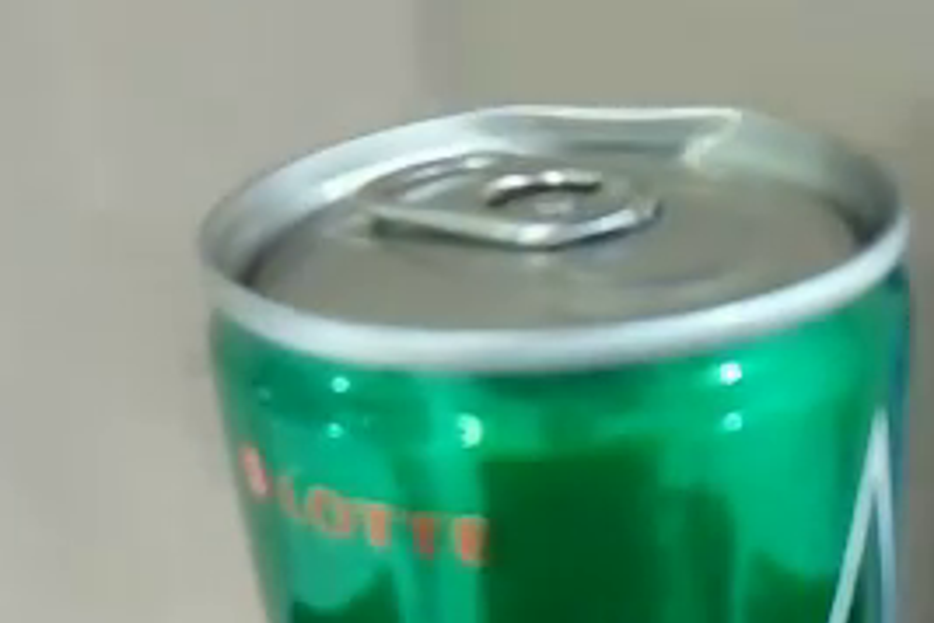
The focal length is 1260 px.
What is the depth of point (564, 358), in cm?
8.1
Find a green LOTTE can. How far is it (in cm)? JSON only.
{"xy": [564, 362], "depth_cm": 8.1}
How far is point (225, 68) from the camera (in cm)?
18.9
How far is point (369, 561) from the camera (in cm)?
8.9
